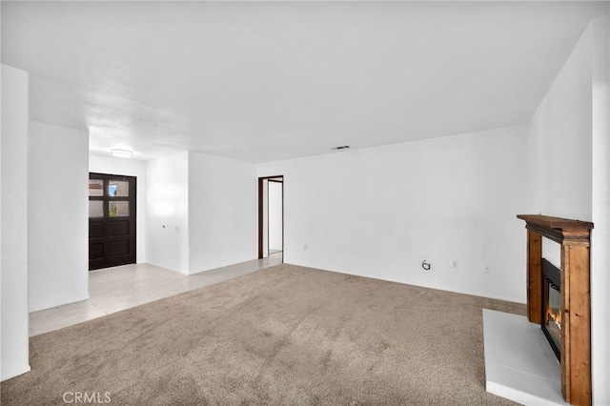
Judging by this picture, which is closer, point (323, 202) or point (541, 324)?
point (541, 324)

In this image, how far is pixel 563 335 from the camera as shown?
166cm

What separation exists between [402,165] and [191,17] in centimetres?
381

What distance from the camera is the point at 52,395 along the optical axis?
5.86 ft

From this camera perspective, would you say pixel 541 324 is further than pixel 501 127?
No

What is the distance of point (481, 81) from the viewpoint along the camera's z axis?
7.50ft

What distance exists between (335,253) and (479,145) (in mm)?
3092

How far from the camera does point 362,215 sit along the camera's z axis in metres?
4.89

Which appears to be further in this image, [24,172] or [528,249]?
[528,249]

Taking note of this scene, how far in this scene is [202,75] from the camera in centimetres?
216

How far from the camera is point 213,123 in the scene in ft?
11.1

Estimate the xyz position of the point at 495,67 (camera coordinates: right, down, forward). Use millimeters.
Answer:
(1520, -1086, 2053)

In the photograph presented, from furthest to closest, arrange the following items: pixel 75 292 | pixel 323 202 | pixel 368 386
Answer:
pixel 323 202, pixel 75 292, pixel 368 386

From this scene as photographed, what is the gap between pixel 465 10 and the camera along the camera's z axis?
1.46m

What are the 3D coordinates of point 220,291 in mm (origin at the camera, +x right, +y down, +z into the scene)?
(-1314, 1373, 3998)

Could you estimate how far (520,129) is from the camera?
3.52m

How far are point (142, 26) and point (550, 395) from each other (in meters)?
3.54

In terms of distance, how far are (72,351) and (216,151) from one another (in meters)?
3.57

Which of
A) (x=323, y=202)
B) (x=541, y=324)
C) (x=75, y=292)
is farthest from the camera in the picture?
(x=323, y=202)

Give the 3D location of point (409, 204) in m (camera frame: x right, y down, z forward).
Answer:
(1.79, 0.02, 4.39)

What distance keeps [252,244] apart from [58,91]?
453cm

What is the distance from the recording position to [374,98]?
104 inches

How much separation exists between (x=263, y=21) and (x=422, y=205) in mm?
3694
